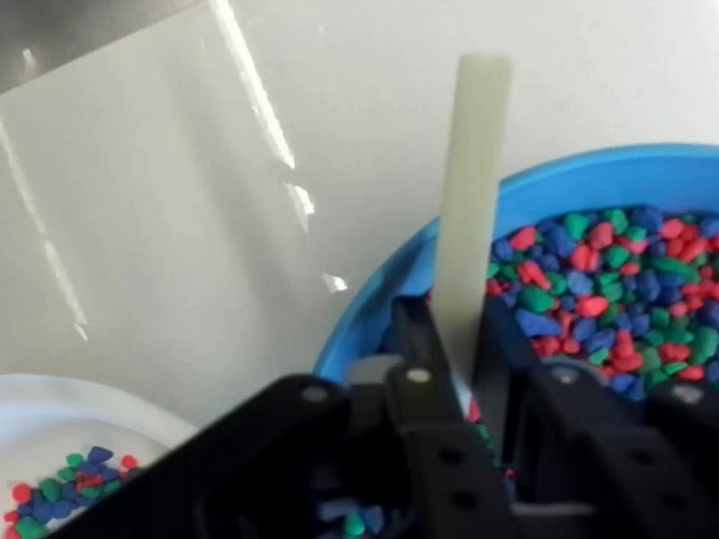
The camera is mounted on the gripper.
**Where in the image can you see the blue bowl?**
(677, 171)

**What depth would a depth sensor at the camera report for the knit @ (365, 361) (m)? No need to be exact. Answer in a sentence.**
I can't see the knit here.

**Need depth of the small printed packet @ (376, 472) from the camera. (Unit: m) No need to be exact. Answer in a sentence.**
There isn't a small printed packet in this view.

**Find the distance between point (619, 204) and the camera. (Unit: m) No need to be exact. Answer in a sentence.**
Point (619, 204) sits about 0.19 metres away.

